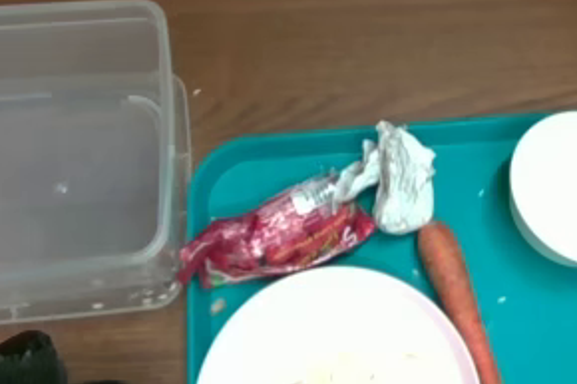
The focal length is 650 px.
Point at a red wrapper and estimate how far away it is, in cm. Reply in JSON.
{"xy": [301, 227], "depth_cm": 46.3}
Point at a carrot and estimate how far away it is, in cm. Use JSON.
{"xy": [438, 245], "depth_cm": 45.9}
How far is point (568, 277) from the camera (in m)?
0.482
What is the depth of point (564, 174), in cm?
49.3
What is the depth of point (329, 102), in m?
0.533
